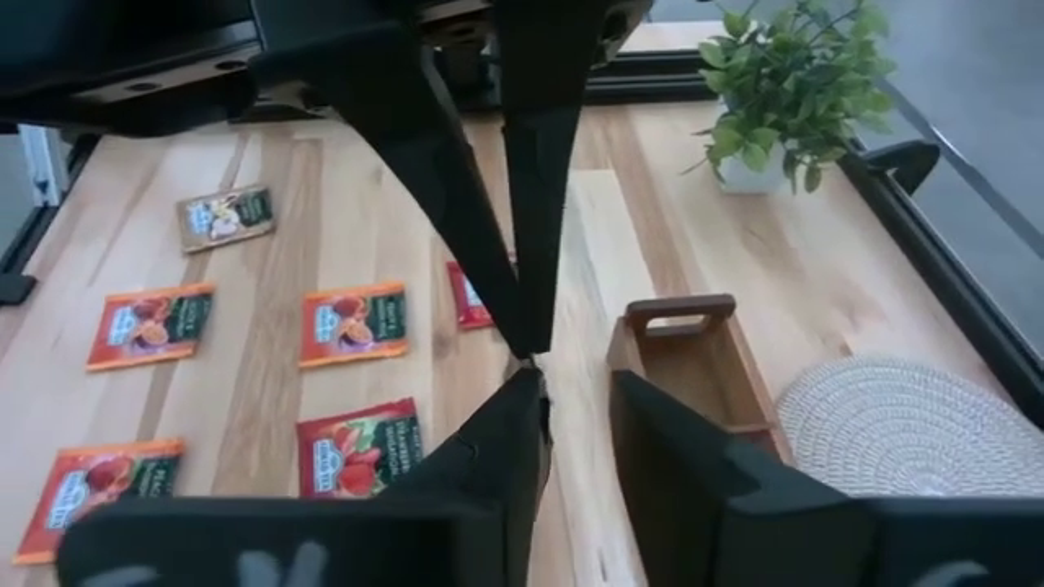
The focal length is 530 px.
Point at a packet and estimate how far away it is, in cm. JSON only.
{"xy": [361, 445], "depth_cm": 33.4}
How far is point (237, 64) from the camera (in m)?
0.114
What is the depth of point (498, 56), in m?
0.098
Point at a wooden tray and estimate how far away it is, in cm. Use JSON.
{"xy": [690, 356], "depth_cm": 36.6}
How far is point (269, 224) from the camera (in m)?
0.450
